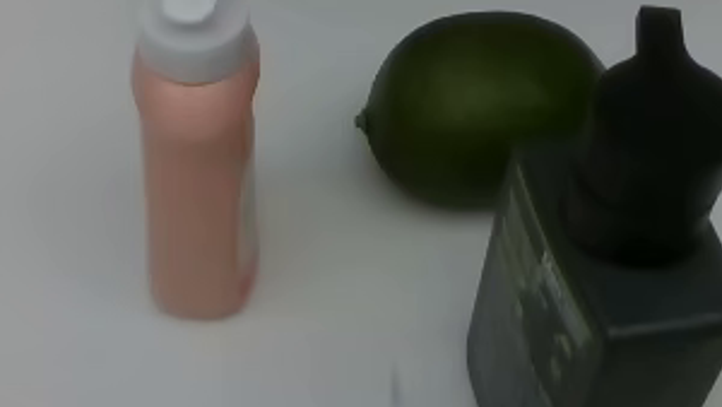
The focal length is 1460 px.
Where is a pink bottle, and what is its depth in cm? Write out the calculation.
Pixel: (200, 148)
Opposite edges: (143, 144), (253, 144)
Size in the image = 253 - 143 = 110 px
True size ~ 2.9 cm
Distance = focal length * true size / size in the image = 1460 * 2.9 / 110 = 38.5 cm
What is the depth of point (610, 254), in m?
0.315
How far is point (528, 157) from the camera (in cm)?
34.4
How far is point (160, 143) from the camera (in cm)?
37.6
